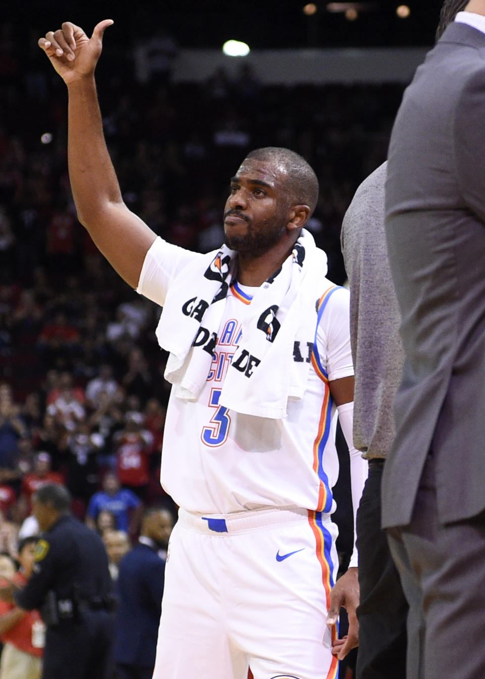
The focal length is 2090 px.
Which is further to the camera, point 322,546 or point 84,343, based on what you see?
point 84,343

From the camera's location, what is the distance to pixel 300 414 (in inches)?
256

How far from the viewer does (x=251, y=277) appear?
7.00 metres

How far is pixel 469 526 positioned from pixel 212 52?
123ft

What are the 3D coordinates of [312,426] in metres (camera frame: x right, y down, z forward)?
(0.22, 0.27, 6.54)

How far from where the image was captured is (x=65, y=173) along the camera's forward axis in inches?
1404

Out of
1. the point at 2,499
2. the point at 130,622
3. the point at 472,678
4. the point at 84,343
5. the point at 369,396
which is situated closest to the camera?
the point at 472,678

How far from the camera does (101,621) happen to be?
14.2 metres

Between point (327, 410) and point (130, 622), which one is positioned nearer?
point (327, 410)

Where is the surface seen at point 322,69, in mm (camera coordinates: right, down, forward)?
(1534, -5200, 40250)

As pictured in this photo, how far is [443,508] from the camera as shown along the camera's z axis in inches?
134

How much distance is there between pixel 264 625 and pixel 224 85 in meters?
33.3

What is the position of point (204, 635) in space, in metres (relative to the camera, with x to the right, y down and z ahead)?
(-0.11, 0.87, 6.17)

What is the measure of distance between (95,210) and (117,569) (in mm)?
9918

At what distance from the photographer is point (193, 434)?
21.3 ft

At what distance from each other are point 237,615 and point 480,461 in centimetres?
283

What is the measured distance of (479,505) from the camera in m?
3.34

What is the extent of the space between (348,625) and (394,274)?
9.59ft

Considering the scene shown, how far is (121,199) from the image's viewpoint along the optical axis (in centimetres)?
707

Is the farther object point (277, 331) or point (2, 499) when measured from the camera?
point (2, 499)

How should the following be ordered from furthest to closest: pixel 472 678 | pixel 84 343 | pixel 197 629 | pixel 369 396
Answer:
pixel 84 343 → pixel 197 629 → pixel 369 396 → pixel 472 678

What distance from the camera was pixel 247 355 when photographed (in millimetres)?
6480

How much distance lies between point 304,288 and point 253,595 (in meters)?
1.14
